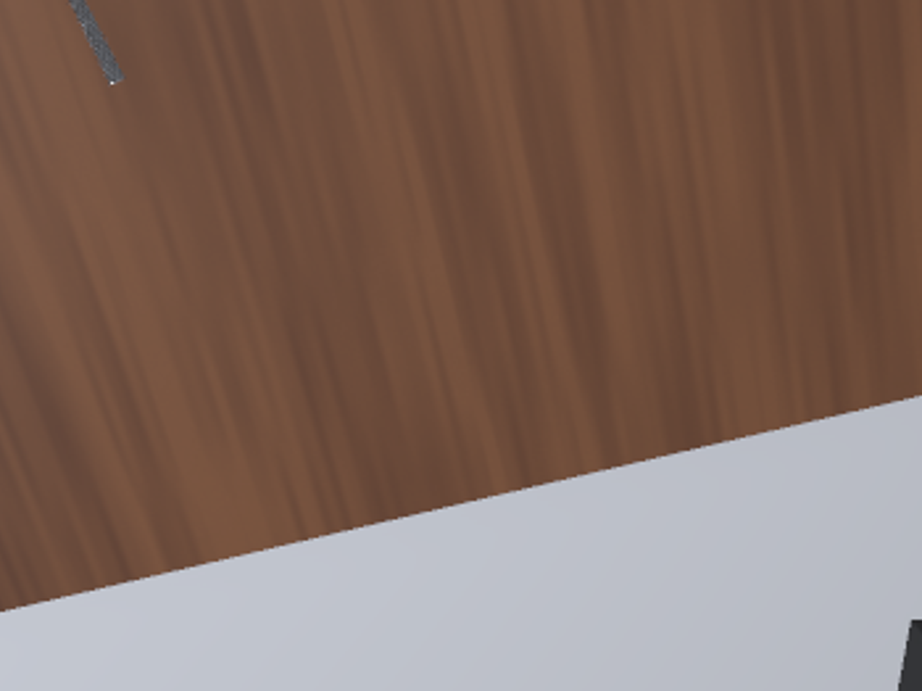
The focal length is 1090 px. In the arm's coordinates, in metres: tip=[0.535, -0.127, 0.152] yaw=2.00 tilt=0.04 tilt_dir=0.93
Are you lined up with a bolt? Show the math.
Bolt: pixel (85, 17)
Spot straight below the gripper: (328, 316)
Offset right in the picture ≈ -0.037 m
Offset up in the picture ≈ 0.051 m
Picture right, in the arm's axes = (cos(yaw), sin(yaw)) = (cos(2.00), sin(2.00)) = (-0.416, 0.909)
Picture up, in the arm's axes = (-sin(yaw), cos(yaw)) = (-0.909, -0.416)
Move = offset right × picture right + offset up × picture up = -0.037 × (-0.416, 0.909) + 0.051 × (-0.909, -0.416) = (-0.031, -0.055) m
Target = tip + move = (0.535, -0.127) + (-0.031, -0.055) = (0.504, -0.182) m
Length of the move = √((-0.031)² + (-0.055)²) = 0.063 m
Lined up (within 0.02 m)? 0.063 ≥ 0.02, so no
